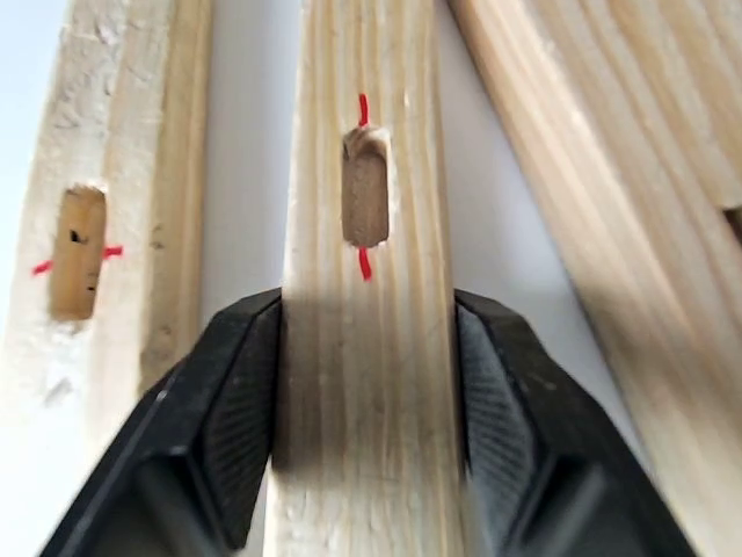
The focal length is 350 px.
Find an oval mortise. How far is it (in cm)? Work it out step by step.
Position in the image: (81, 229)
Opposite edges: (68, 319), (88, 187)
Apparent size = √((88 − 68)² + (319 − 187)²) = 134 px
Physical size ≈ 3.7 cm
Depth = focal length × physical size ÷ apparent size = 350 × 3.7 ÷ 134 = 9.7 cm
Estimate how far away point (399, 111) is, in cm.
9.7
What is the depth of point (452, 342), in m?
0.081
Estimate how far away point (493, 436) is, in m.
0.065
